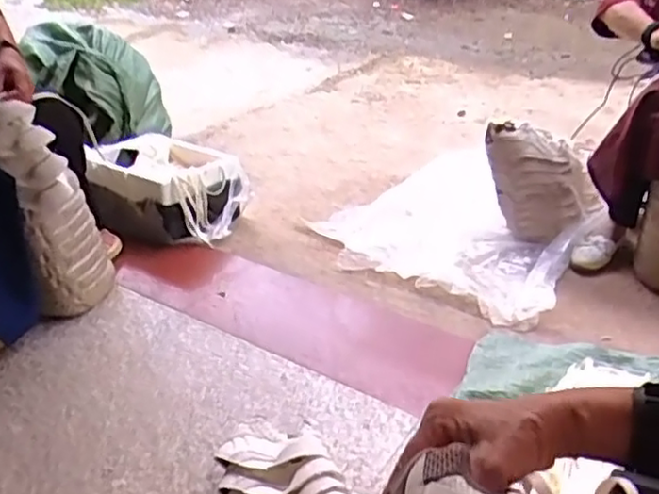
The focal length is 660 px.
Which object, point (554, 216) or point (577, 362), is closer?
point (577, 362)

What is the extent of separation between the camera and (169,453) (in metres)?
1.132

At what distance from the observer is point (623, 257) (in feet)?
6.034

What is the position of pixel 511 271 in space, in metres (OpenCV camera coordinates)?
(0.444, 0.061, 1.592)

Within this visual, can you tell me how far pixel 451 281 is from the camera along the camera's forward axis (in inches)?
59.20

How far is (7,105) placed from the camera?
4.253 ft

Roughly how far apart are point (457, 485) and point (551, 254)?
53.00 inches

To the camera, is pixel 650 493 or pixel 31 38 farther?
pixel 31 38

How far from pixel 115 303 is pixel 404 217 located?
2.599 feet

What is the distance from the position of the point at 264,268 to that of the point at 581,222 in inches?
32.93

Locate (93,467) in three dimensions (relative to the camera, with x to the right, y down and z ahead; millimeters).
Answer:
(-391, 367, 1130)

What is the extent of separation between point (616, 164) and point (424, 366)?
676 millimetres

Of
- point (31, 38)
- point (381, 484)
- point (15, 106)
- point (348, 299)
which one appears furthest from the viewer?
point (31, 38)

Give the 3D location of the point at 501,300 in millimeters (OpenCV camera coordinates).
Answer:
(378, 117, 1437)

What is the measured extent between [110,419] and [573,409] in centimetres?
100.8

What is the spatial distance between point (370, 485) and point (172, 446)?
0.351 meters

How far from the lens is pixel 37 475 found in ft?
3.733

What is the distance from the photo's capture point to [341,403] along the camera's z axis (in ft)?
3.892

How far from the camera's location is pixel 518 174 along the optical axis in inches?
65.54

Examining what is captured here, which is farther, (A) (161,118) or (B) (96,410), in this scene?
(A) (161,118)

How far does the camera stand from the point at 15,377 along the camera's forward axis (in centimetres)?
134.7

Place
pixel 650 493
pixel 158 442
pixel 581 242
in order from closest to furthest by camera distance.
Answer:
pixel 650 493 < pixel 158 442 < pixel 581 242

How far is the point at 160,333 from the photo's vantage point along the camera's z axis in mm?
1422
